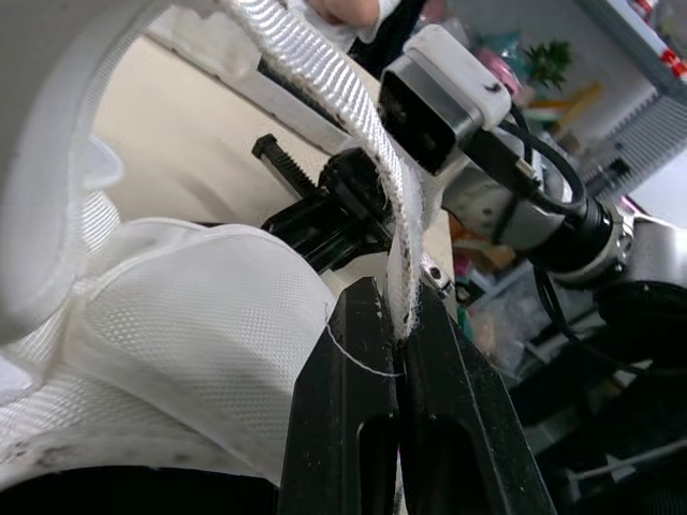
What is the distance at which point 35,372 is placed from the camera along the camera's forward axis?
8.9cm

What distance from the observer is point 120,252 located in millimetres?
130

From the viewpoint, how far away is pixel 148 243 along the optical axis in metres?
0.135

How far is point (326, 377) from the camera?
6.4cm

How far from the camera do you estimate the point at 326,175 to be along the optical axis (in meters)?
0.207

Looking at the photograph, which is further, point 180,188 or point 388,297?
point 180,188

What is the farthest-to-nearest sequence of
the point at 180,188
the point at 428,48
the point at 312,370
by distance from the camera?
the point at 180,188, the point at 428,48, the point at 312,370

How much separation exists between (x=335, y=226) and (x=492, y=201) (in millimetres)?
112

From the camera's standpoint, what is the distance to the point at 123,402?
0.295 feet

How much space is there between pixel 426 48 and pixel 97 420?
15.9cm

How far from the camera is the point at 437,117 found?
0.540 feet

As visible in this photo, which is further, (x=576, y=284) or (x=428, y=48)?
(x=576, y=284)

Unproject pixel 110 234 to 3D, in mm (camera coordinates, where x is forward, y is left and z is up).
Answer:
(135, 75, 7)

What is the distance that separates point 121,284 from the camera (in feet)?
0.351

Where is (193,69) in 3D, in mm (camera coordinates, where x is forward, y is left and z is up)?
(317, 113, 142)

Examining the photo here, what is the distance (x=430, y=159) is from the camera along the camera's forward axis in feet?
0.621

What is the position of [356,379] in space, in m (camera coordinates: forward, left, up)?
(0.062, -0.002, -0.018)

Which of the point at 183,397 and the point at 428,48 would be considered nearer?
the point at 183,397

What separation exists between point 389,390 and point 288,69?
0.159 feet

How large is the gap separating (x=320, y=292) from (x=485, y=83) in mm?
104

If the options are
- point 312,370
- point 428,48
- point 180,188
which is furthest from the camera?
point 180,188

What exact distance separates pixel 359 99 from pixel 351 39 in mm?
1102

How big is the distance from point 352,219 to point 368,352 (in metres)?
0.140
